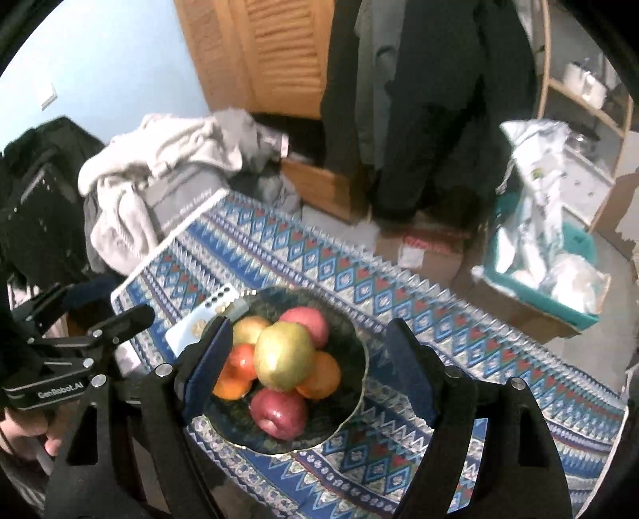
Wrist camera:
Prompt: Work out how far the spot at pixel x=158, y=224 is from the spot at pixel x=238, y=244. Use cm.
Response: 22.5

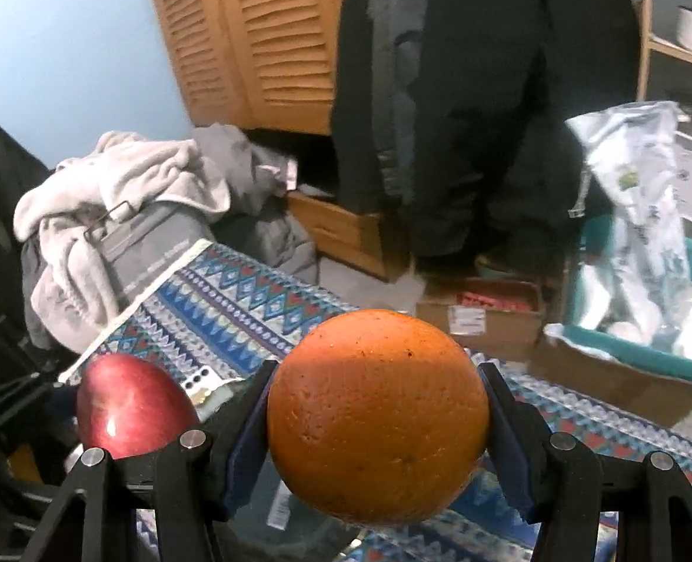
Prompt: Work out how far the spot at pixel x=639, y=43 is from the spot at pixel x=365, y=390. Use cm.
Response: 71.5

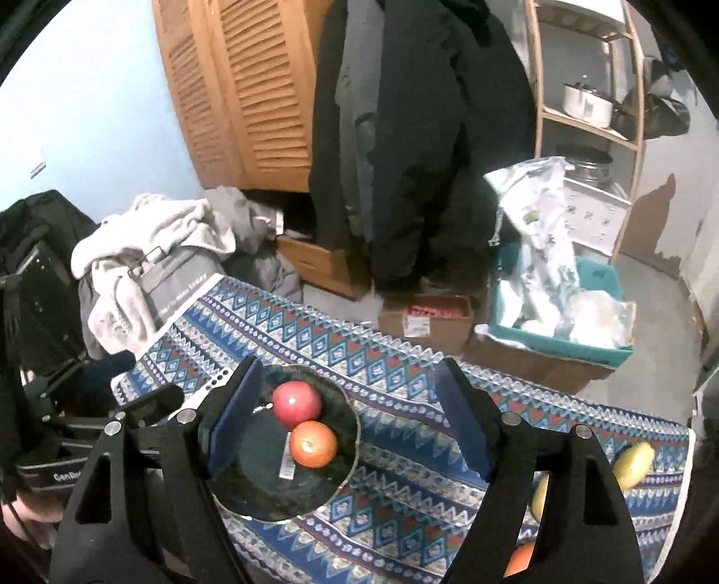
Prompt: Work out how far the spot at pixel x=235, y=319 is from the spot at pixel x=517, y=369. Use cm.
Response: 60.4

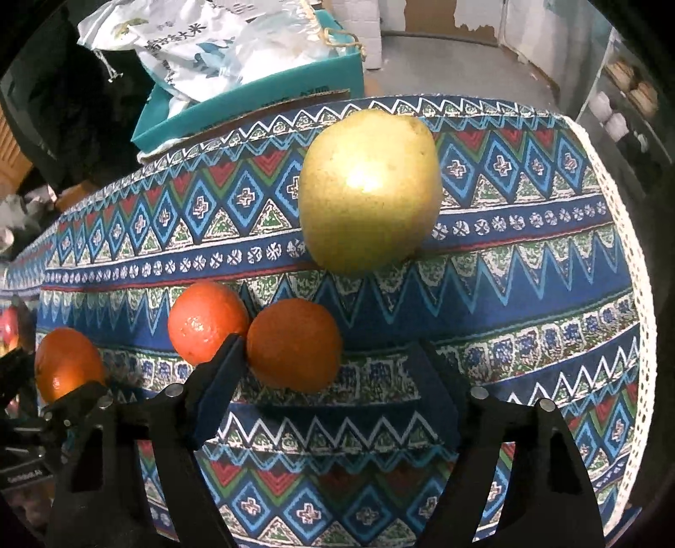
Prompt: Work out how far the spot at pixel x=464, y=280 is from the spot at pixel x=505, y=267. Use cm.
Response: 2.9

